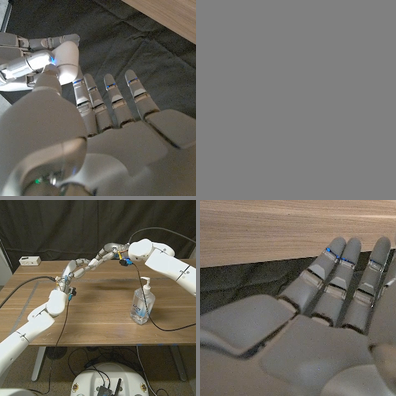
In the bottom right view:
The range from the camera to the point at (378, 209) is 43.1 cm.
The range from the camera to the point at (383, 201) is 40.8 cm.
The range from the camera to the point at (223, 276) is 51.3 cm.
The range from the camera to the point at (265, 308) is 8.4 cm.
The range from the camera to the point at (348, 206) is 40.5 cm.
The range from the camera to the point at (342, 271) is 13.7 cm.
